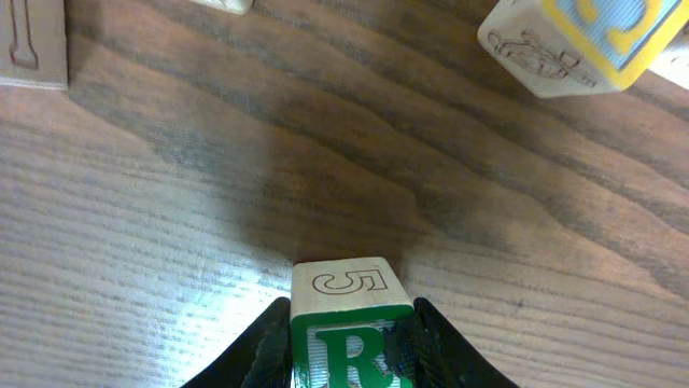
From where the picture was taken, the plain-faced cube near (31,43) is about 8 centimeters away.
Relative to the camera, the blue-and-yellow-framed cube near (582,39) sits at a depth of 7 centimeters.
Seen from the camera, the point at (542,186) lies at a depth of 11 centimeters.
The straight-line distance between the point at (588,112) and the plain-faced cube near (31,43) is 15 centimeters.
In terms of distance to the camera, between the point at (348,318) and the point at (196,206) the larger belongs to the point at (196,206).
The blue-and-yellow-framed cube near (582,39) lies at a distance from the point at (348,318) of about 8 centimeters.
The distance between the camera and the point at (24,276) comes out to 10 centimeters.
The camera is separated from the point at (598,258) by 12 centimeters.
